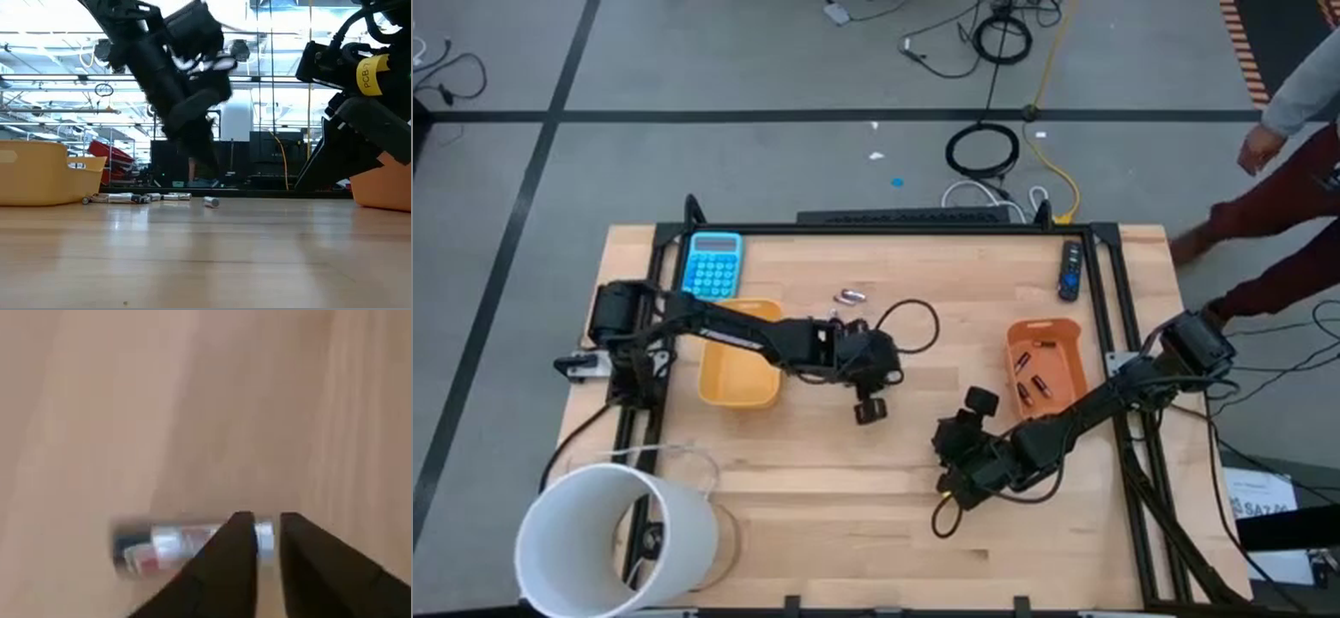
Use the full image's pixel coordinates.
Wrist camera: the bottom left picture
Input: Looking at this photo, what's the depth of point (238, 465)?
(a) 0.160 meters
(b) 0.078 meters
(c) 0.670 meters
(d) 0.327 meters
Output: (a)
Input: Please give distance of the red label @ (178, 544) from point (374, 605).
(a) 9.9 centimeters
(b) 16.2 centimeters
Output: (a)
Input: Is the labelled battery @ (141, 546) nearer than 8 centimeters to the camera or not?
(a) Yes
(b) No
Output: (b)
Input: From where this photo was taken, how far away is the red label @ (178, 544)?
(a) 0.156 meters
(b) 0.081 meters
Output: (a)
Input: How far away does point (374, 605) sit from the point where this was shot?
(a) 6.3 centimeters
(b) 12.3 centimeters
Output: (a)
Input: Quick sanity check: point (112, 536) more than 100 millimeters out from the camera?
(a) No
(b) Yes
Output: (b)
